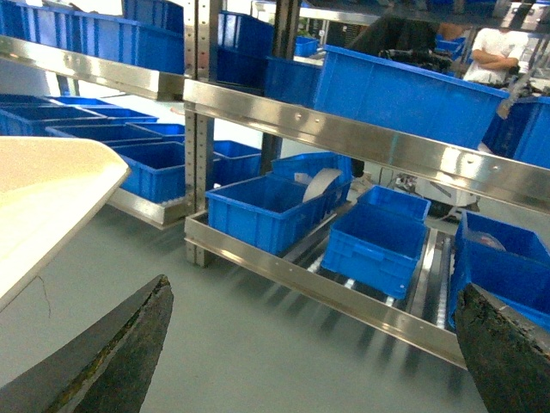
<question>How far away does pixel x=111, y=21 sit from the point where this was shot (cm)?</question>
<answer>Approximately 125.9 cm.</answer>
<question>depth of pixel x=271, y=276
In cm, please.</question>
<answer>Approximately 128.4 cm.</answer>
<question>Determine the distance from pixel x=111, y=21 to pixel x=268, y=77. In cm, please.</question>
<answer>About 67.1 cm, straight-line.</answer>
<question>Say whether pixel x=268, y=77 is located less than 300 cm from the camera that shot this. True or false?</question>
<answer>true</answer>
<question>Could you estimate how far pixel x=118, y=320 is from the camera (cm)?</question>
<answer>7.9 cm, roughly.</answer>
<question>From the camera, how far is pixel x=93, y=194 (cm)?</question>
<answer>About 26.6 cm.</answer>
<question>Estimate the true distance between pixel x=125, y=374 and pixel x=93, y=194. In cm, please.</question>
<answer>Estimated: 22.4 cm.</answer>
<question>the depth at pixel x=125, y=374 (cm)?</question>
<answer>I'd say 7.8 cm.</answer>
